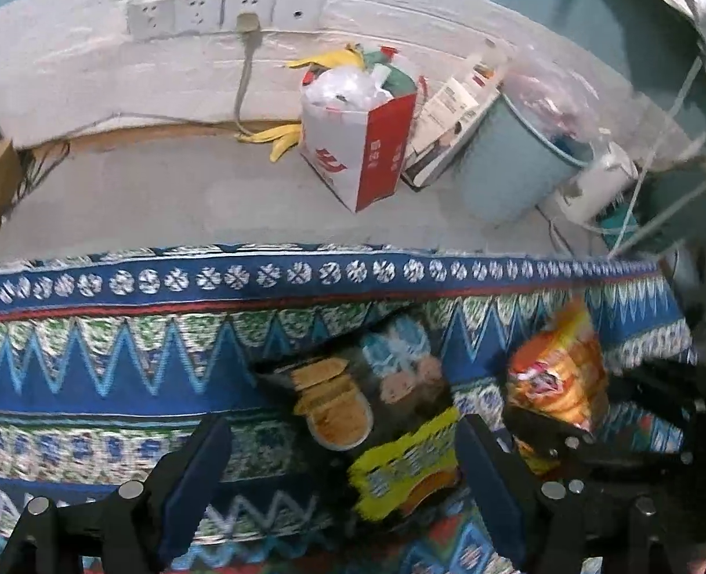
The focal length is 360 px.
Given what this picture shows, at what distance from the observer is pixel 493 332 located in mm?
195

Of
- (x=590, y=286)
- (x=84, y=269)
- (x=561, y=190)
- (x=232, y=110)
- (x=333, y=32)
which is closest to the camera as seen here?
(x=84, y=269)

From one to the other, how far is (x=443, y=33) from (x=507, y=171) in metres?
0.302

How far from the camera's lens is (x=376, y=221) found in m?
0.698

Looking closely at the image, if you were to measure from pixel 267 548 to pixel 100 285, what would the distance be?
0.144 m

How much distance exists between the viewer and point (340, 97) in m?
0.448

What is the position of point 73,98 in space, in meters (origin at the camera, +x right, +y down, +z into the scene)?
(-0.561, -0.410, 0.483)

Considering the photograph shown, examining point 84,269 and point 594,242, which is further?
point 594,242

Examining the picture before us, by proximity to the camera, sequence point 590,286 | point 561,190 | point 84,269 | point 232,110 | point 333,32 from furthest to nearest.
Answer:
point 561,190, point 232,110, point 333,32, point 590,286, point 84,269

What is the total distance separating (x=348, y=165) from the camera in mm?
562

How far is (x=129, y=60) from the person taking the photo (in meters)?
0.467

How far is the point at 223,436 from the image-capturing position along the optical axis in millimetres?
98

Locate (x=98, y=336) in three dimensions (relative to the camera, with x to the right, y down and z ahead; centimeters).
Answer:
(-11.5, 1.9, 13.0)

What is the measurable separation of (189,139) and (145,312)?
67.2cm

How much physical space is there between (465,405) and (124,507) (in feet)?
0.558

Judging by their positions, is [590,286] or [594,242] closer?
[590,286]

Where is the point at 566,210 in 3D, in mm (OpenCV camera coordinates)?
(622, -236, 893)

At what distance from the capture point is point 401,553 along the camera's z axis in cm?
14.4

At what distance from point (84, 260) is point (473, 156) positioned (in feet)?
2.384

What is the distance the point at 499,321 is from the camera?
19.7 centimetres

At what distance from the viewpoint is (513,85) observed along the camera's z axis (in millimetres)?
527

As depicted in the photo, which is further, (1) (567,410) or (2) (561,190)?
(2) (561,190)

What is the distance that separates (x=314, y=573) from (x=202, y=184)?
664 mm
